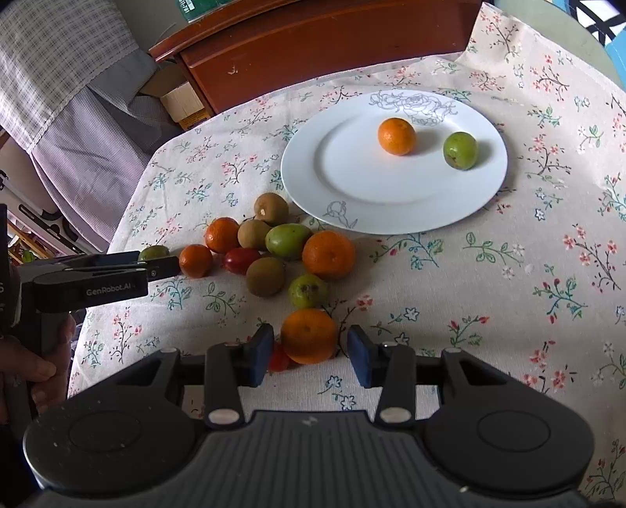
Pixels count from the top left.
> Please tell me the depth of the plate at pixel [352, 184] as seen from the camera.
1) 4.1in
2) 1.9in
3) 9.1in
3) 9.1in
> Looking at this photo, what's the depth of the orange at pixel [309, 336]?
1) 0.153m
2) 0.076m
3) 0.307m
1) 0.153m
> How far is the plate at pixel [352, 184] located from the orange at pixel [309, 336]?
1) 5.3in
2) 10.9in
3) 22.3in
1) 5.3in
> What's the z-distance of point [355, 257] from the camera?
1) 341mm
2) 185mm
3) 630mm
2) 185mm
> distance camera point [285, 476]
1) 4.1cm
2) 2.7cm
1) 4.1cm
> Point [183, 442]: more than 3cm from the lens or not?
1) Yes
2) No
1) Yes
